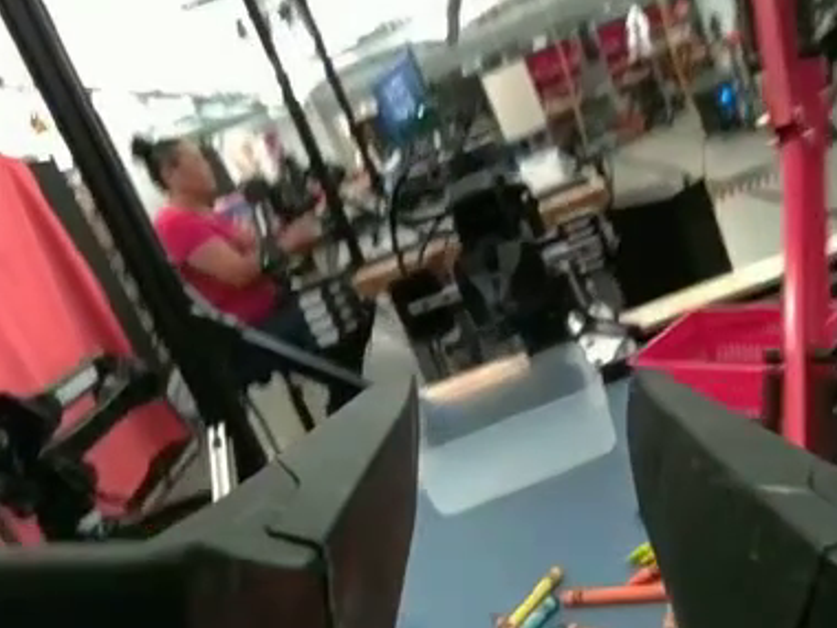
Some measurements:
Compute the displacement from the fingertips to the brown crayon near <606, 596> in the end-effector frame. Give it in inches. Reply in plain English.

3.0 in to the right, 11.0 in down and 9.9 in forward.

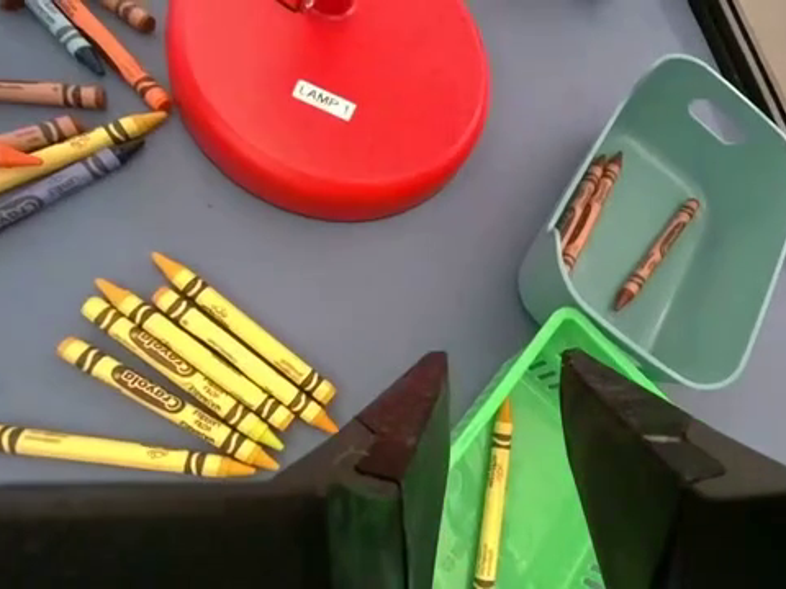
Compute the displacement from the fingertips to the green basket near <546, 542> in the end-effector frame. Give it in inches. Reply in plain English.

1.2 in to the right, 5.4 in down and 3.7 in forward.

